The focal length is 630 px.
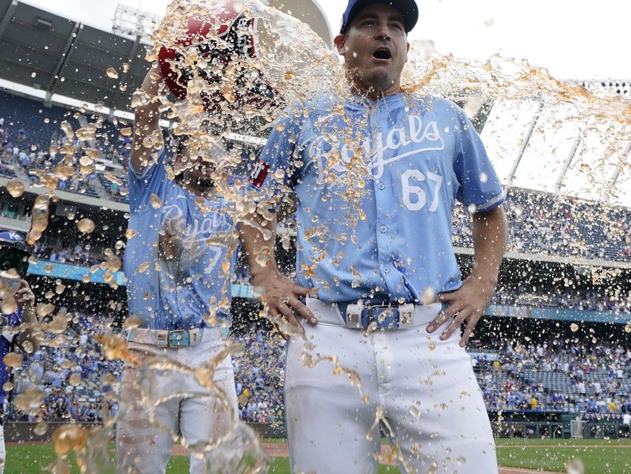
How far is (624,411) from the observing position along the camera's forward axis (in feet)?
78.4

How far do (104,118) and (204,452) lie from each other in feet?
95.8

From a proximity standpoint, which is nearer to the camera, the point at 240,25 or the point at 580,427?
the point at 240,25

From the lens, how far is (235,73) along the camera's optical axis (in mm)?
3184

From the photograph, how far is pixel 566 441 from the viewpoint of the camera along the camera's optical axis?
2050cm

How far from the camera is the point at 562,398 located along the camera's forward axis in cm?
2498

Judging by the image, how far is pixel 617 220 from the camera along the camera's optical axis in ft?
92.2

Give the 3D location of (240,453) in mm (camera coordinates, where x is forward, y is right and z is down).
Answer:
(1961, -235, 677)

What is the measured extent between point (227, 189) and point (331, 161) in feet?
1.91

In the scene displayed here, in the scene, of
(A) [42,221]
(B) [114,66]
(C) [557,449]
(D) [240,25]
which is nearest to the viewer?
(A) [42,221]

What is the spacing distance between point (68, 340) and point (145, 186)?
1890 cm

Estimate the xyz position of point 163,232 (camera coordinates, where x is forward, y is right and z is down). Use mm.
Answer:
(3287, -775, -20)

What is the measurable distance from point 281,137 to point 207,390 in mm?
1432

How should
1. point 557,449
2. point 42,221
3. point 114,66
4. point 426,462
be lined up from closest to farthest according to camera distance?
1. point 426,462
2. point 42,221
3. point 557,449
4. point 114,66

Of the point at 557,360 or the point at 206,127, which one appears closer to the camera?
the point at 206,127

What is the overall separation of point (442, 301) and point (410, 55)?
1.50 m

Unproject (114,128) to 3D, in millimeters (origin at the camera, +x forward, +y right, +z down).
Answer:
(29842, -9209, -4991)

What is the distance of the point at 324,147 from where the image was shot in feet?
7.01

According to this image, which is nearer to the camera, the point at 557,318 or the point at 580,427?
the point at 580,427

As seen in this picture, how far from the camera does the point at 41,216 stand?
2.83m

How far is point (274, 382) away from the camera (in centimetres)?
2181

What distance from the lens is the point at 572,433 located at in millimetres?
21998

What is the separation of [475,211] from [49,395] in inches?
645
